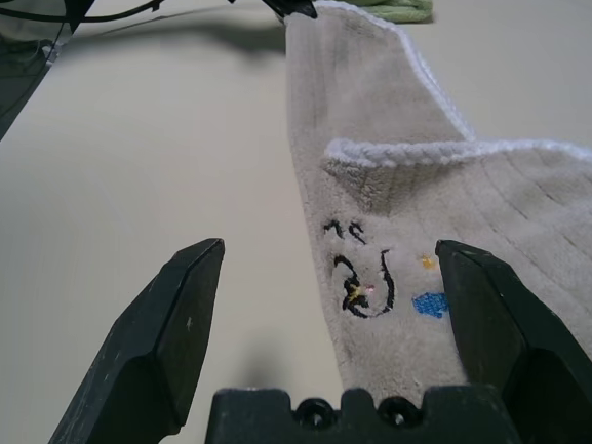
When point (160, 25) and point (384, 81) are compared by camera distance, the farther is point (160, 25).
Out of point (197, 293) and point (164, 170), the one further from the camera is point (164, 170).
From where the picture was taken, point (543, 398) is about 7.5 cm away.
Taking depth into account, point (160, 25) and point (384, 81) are 25.2 cm apart.
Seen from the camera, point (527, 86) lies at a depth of 32.8 cm.
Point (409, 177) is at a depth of 18.7 cm.
